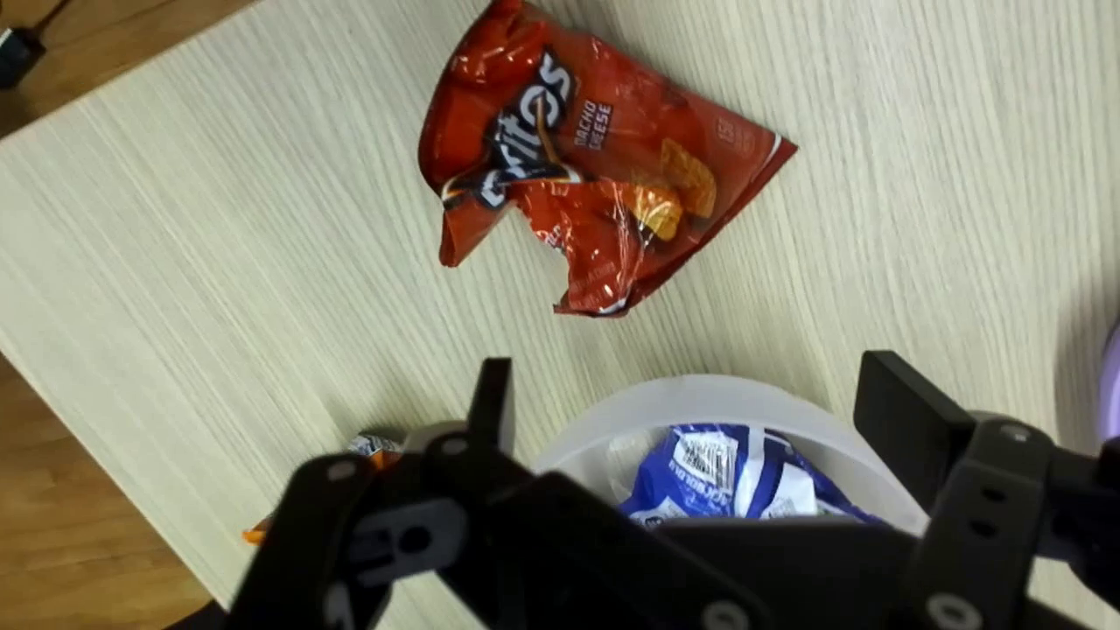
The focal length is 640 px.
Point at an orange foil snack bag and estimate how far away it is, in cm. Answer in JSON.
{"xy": [565, 136], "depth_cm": 24.4}
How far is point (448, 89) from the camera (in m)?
0.239
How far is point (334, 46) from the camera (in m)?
0.291
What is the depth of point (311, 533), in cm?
9.4
